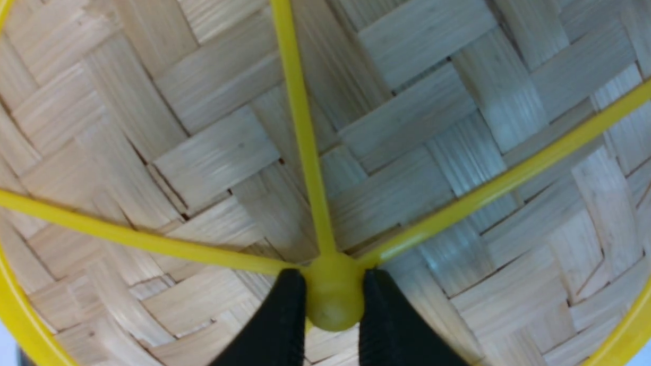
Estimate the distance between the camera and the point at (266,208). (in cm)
12.2 centimeters
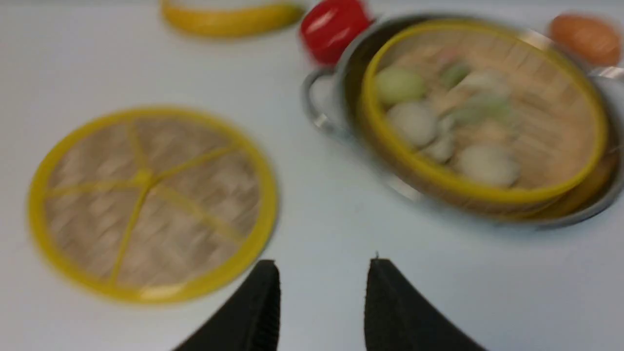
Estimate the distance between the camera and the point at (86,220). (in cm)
35.6 centimeters
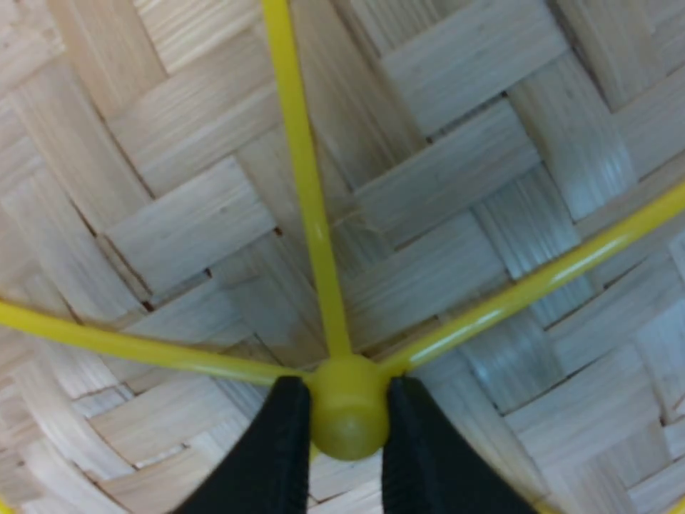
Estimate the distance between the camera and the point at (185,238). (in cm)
11.8 centimeters
